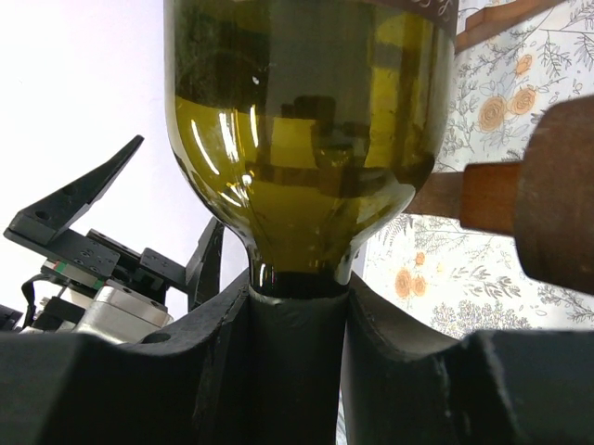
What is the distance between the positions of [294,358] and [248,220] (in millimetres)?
43

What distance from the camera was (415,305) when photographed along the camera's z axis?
0.522m

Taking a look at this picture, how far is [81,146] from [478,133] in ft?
1.951

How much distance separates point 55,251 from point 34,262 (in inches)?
19.44

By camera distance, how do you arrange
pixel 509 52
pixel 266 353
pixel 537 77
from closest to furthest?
pixel 266 353 < pixel 537 77 < pixel 509 52

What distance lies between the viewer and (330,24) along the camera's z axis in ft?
0.256

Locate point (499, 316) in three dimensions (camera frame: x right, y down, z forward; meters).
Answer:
(0.210, 0.095, 0.379)

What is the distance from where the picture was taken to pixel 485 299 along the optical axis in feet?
1.312

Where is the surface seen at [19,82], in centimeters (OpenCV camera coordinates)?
(-43.5, -22.3, 55.7)

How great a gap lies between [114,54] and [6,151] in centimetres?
22.9

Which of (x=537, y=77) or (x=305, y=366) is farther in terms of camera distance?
(x=537, y=77)

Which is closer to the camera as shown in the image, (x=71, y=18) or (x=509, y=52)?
(x=509, y=52)

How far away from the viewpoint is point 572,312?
1.013ft

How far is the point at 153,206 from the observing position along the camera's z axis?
63.4 centimetres

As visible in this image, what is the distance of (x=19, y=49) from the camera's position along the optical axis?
550 millimetres

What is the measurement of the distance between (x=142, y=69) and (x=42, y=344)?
67.0 centimetres

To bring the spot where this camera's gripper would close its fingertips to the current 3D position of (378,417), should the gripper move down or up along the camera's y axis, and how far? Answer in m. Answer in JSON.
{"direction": "down", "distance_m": 0.018}

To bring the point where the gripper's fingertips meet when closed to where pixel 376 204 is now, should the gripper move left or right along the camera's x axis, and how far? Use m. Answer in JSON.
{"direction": "right", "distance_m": 0.022}

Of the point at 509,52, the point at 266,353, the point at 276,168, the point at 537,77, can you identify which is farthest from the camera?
the point at 509,52

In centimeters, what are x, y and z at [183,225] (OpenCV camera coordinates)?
(-21.1, -0.1, 65.2)

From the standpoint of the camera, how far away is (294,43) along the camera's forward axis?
7.9 centimetres

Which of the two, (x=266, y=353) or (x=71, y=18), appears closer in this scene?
(x=266, y=353)

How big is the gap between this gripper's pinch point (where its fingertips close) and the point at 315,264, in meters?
0.046

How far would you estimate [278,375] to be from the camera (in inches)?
4.21

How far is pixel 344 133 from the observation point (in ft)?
0.279

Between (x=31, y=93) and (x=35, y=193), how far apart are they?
0.514ft

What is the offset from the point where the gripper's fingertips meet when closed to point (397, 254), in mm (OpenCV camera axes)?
(155, 25, 426)
